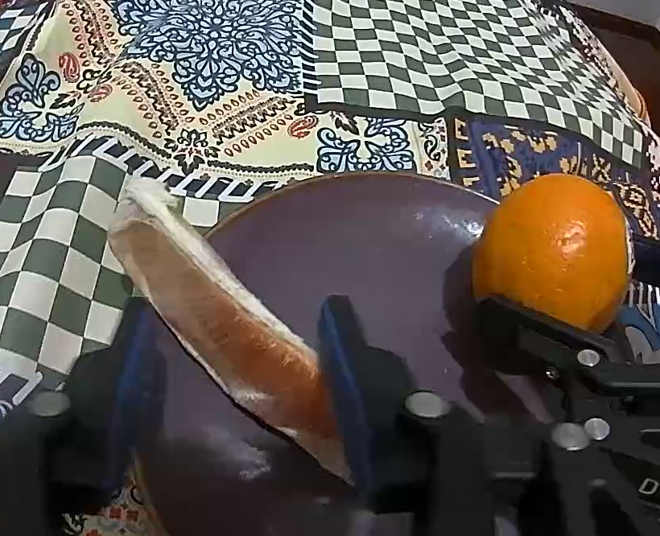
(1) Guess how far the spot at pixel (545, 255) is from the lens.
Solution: approx. 152 mm
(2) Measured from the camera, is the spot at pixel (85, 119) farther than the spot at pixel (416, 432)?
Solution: yes
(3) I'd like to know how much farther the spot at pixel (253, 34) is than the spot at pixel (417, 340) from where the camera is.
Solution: approx. 79 mm
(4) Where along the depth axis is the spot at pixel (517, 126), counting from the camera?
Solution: approx. 267 mm
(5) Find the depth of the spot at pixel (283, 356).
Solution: approx. 117 mm
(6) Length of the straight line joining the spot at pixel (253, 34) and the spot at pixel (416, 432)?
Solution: approx. 258 mm
